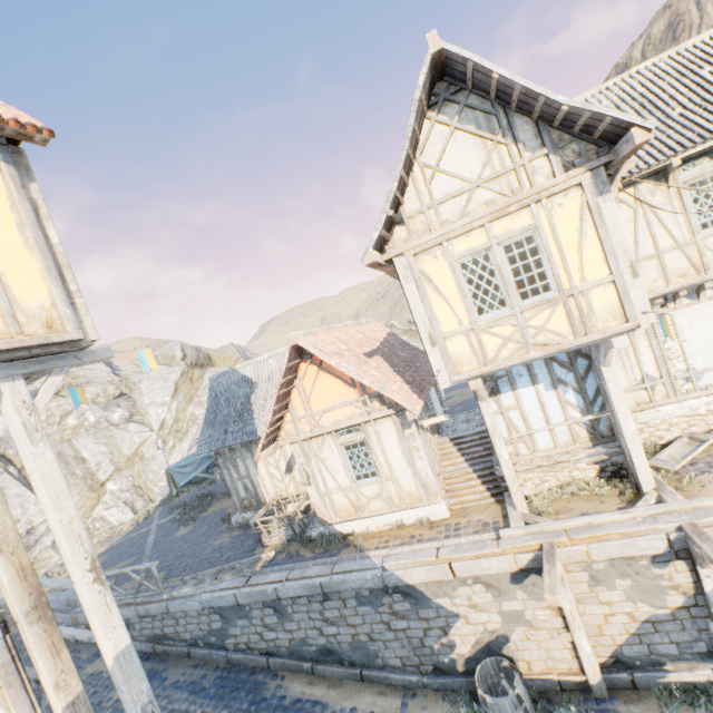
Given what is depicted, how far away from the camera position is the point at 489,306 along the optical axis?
7.32m

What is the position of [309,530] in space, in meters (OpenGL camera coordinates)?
(-1.53, -5.65, -11.55)

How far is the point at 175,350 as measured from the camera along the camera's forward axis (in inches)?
1522

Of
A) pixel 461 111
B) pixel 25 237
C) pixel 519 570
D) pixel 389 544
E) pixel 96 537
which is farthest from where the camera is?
pixel 96 537

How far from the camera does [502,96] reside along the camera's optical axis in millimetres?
6473

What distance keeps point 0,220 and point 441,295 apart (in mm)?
7109

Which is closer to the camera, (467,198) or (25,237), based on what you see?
(25,237)

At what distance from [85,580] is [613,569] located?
30.7ft

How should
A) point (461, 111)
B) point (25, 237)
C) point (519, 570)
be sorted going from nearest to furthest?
point (25, 237) → point (461, 111) → point (519, 570)

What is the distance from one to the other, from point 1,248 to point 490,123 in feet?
26.5

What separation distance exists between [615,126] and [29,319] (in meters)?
9.16

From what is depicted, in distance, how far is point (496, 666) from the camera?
807 cm

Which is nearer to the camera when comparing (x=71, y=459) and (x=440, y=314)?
(x=440, y=314)

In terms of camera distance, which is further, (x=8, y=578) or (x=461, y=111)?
(x=461, y=111)

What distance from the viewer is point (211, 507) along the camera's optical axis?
748 inches

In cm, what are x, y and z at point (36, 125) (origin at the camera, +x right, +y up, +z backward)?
(-446, 322, -496)

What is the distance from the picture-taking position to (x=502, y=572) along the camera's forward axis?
312 inches

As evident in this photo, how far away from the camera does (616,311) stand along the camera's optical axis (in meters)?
6.70

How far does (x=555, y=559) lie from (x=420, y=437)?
4259 mm

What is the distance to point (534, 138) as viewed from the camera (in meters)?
6.64

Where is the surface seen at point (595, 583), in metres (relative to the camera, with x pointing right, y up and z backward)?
(5.03, -4.77, -7.50)

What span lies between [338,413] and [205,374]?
31058 mm

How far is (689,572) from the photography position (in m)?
6.97
